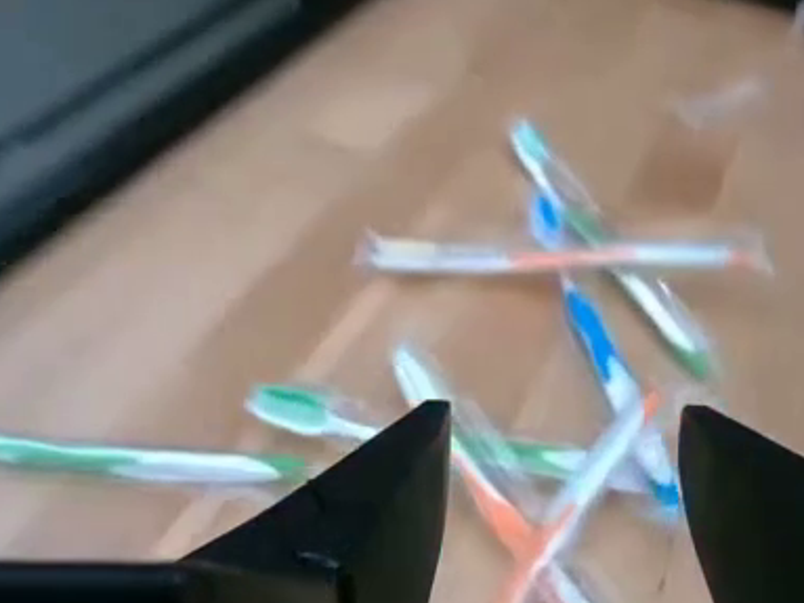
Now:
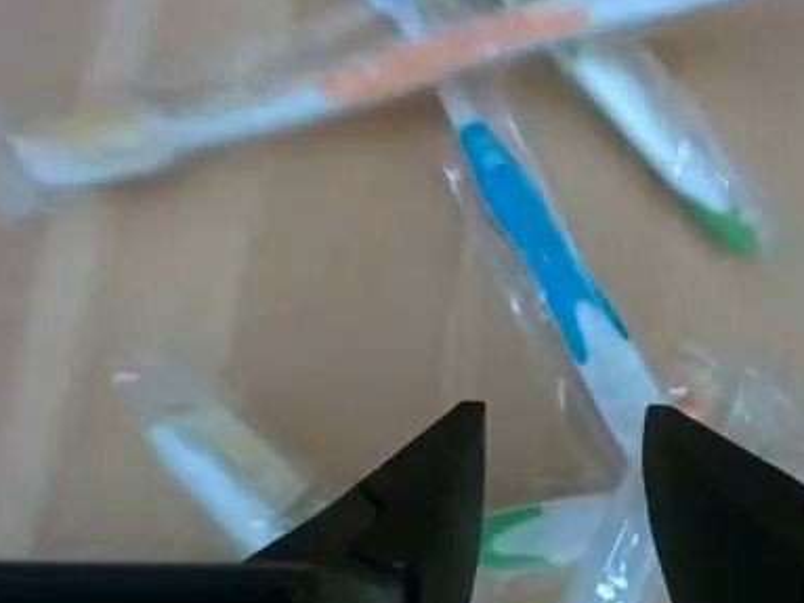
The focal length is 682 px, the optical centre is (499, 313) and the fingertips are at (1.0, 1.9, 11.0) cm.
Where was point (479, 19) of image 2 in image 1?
[582, 250]
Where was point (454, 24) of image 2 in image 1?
[571, 249]
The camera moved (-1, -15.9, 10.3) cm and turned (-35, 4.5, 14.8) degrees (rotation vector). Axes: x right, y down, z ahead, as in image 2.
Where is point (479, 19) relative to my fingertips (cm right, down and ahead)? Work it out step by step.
Same point in image 1: (582, 250)
Lens distortion: small
Without the rotation = (582, 250) rotated by (35, -4.5, -14.8) degrees = (453, -278)
Disparity in y = -278 - 19 = -297 px
Pixels from centre = -278 - 313 = -591 px
Depth = (focal length * move down - pixels from centre * move ahead) / disparity = (682 * (-15.9) - (-591) * 10.3) / (-297) = (-10843.8 - (-6087.3)) / (-297) = -4756.5 / (-297) = 16.0 cm
Right of the camera = (x - centre x) * depth / focal length = (479 - 499) * 16.0 / 682 = -0.5 cm
Down from the camera = (y - centre y) * depth / focal length = (19 - 313) * 16.0 / 682 = -6.9 cm
From the fingertips = (right, down, depth) - fingertips = (-0.5, -6.9, 16.0) - (1.0, 1.9, 11.0) = (-1.5, -8.8, 5.0) cm
Would the fingertips close on that exact spot? no
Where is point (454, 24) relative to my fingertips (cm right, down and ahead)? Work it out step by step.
Same point in image 1: (571, 249)
Lens distortion: small
Without the rotation = (571, 249) rotated by (35, -4.5, -14.8) degrees = (439, -276)
Disparity in y = -276 - 24 = -300 px
Pixels from centre = -276 - 313 = -589 px
Depth = (focal length * move down - pixels from centre * move ahead) / disparity = (682 * (-15.9) - (-589) * 10.3) / (-300) = (-10843.8 - (-6066.7)) / (-300) = -4777.1 / (-300) = 15.9 cm
Right of the camera = (x - centre x) * depth / focal length = (454 - 499) * 15.9 / 682 = -1.0 cm
Down from the camera = (y - centre y) * depth / focal length = (24 - 313) * 15.9 / 682 = -6.7 cm
From the fingertips = (right, down, depth) - fingertips = (-1.0, -6.7, 15.9) - (1.0, 1.9, 11.0) = (-2.0, -8.6, 4.9) cm
Would the fingertips close on that exact spot? no
